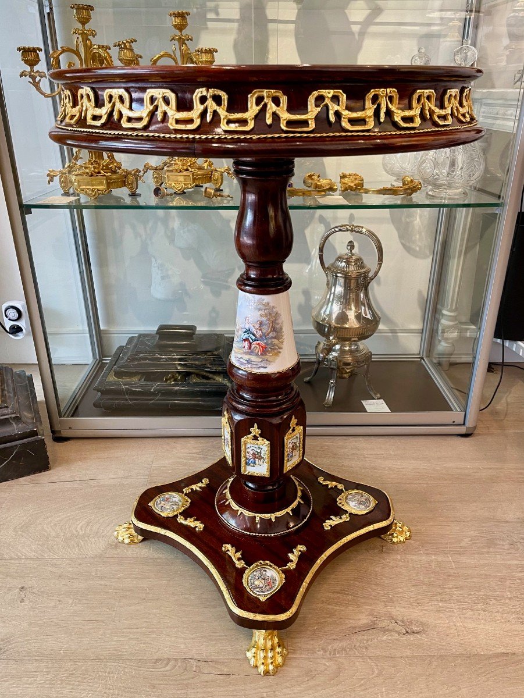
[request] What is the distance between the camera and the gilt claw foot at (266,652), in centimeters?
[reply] 112.6 centimeters
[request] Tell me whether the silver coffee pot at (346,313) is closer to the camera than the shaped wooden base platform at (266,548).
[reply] nope
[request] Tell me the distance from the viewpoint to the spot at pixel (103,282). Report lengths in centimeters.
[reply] 171.2 centimeters
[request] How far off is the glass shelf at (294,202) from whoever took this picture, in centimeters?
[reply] 143.5 centimeters
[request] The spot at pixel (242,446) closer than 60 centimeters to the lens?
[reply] nope
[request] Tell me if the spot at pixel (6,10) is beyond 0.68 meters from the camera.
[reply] yep
